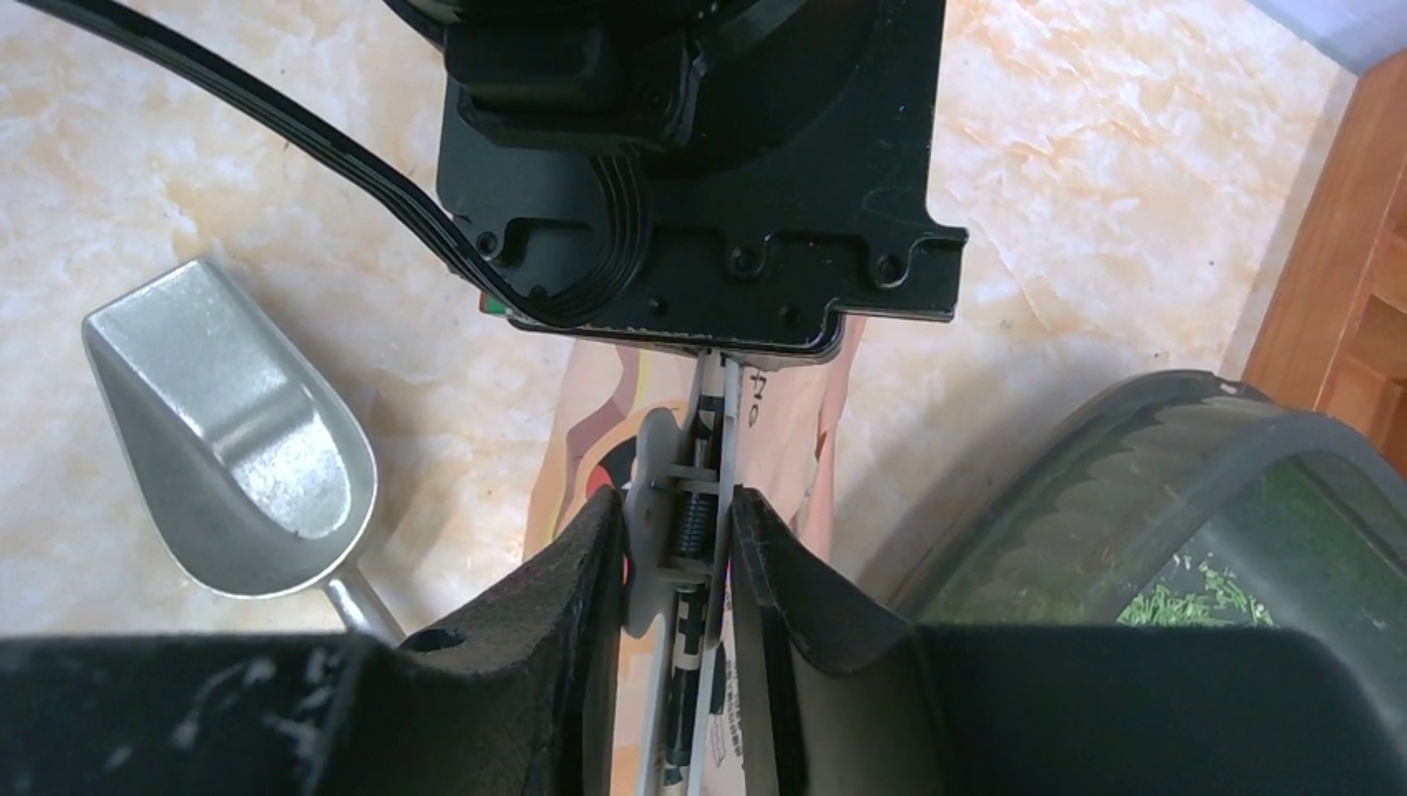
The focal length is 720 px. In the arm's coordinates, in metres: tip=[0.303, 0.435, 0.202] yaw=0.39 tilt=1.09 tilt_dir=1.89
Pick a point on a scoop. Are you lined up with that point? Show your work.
Scoop: pixel (246, 448)
Spot straight below the gripper: (685, 501)
Error right in the picture ≈ -0.165 m
Error up in the picture ≈ 0.032 m
Picture right, in the arm's axes = (cos(yaw), sin(yaw)) = (cos(0.39), sin(0.39)) = (0.925, 0.380)
Picture up, in the arm's axes = (-sin(yaw), cos(yaw)) = (-0.380, 0.925)
Move = error right × picture right + error up × picture up = -0.165 × (0.925, 0.380) + 0.032 × (-0.380, 0.925) = (-0.165, -0.033) m
Goal = tip + move = (0.303, 0.435) + (-0.165, -0.033) = (0.138, 0.402) m
Length of the move = √((-0.165)² + (-0.033)²) = 0.168 m
Lined up (within 0.02 m)? 0.168 ≥ 0.02, so no
